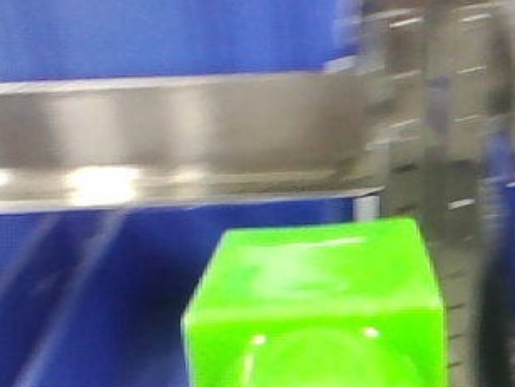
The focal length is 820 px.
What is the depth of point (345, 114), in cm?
65.5
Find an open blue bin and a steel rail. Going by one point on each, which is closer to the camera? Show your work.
Open blue bin: at (107, 374), depth ≈ 96.5 cm
Steel rail: at (74, 139), depth ≈ 66.8 cm
Compare the depths: 66.8 < 96.5
Closer: steel rail
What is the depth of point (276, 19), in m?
0.627
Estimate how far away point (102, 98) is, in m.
0.644
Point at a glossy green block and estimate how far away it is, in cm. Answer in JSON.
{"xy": [315, 366], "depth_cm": 9.6}
